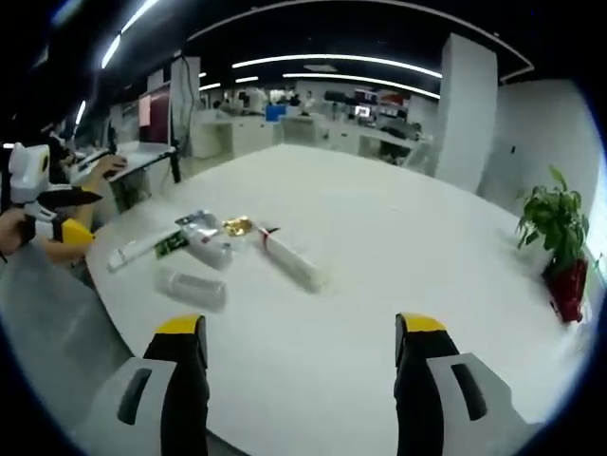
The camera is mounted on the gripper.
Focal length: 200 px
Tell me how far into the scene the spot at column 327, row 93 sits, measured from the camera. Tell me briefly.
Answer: The spot at column 327, row 93 sits about 4.424 m away.
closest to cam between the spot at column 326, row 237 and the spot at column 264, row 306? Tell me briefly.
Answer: The spot at column 264, row 306, by the look of it.
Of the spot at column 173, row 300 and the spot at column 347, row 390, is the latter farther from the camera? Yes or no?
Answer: No.
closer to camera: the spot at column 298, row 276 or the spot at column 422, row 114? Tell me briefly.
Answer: The spot at column 298, row 276, by the look of it.
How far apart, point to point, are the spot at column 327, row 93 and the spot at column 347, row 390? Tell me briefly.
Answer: Around 5.718 m.
